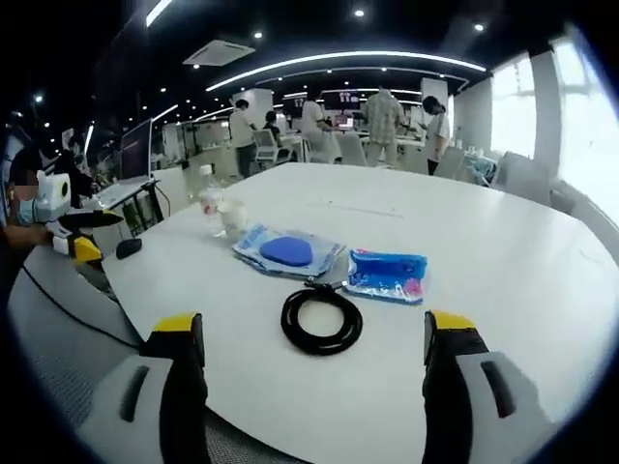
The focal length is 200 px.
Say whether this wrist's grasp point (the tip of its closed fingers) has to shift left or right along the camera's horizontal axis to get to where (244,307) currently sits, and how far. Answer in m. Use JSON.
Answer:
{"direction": "left", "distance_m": 0.117}

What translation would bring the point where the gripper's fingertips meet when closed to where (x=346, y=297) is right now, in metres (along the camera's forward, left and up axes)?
(0.170, -0.039, -0.050)

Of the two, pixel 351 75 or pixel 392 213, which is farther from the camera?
pixel 351 75

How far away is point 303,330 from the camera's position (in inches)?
9.28

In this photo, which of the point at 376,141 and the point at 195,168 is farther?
the point at 195,168

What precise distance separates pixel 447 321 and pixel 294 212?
20.77 inches

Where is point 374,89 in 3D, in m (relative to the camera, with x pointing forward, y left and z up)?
(4.618, -1.721, 3.912)

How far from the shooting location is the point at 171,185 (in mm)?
1706

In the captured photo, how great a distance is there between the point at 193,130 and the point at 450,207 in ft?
21.28

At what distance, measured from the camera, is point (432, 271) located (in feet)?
1.08

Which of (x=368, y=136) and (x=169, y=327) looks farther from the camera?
(x=368, y=136)

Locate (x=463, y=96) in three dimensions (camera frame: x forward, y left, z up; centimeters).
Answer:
(351.5, -405.3, 357.0)

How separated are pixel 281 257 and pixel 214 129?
629.5 centimetres

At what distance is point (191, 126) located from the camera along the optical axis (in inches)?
186.29

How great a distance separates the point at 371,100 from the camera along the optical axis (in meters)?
2.31

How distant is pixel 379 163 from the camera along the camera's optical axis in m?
2.64

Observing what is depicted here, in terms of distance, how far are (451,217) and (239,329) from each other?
2.016ft

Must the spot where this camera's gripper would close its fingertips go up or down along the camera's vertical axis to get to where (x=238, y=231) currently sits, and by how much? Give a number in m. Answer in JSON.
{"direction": "up", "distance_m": 0.048}

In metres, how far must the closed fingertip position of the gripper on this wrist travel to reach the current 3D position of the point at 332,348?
0.12

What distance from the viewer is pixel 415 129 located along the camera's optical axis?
4.61 meters

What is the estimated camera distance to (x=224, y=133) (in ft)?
17.10

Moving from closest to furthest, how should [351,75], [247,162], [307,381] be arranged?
[307,381] → [247,162] → [351,75]

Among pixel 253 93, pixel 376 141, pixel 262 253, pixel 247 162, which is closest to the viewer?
pixel 262 253

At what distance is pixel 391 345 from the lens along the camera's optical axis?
0.703 ft

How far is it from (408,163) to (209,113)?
5590 millimetres

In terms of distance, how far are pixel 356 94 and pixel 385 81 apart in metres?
2.94

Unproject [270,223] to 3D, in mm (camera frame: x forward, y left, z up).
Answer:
(528, 113, 12)
